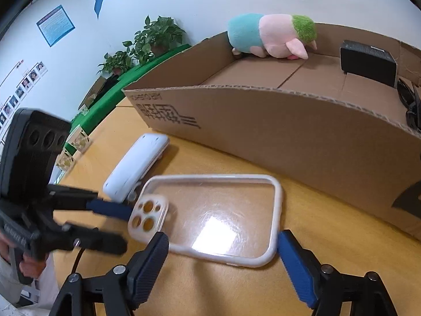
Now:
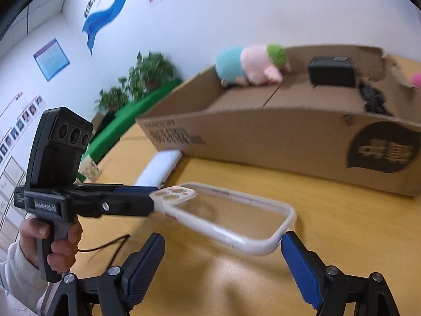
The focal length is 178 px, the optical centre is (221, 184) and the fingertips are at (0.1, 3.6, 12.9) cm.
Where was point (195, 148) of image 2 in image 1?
[188, 131]
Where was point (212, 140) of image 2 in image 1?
[209, 124]
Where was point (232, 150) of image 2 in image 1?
[234, 140]
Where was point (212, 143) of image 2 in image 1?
[208, 127]
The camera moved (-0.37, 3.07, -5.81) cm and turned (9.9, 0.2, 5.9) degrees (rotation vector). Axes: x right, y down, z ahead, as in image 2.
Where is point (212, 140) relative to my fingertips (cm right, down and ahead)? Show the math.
Same point in image 1: (209, 124)
Lens distortion: small
Without the rotation = (209, 124) rotated by (-9.9, -0.2, -5.9) degrees = (205, 158)
Disparity in y = 158 - 140 = 18 px
Pixels from centre = 158 - 184 = -26 px
Depth = (focal length * move down - pixels from centre * move ahead) / disparity = (178 * 3.07 - (-26) * (-5.81)) / 18 = (546.46 - 151.06) / 18 = 395.4 / 18 = 22.0 cm
Right of the camera = (x - centre x) * depth / focal length = (212 - 221) * 22.0 / 178 = -1.1 cm
Down from the camera = (y - centre y) * depth / focal length = (140 - 184) * 22.0 / 178 = -5.4 cm
From the fingertips = (right, down, depth) - fingertips = (-1.1, -5.4, 22.0) - (0.1, 3.6, 12.9) = (-1.2, -9.0, 9.1) cm
Would the fingertips close on that exact spot? no
